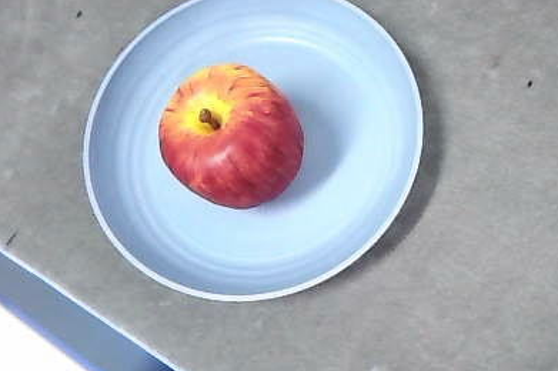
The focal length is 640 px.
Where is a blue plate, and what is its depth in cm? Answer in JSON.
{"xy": [344, 77], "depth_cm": 39.2}
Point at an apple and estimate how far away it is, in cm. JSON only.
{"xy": [230, 131], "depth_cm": 32.3}
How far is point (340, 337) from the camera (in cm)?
35.9
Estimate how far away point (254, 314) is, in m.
0.367
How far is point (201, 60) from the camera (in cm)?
39.9
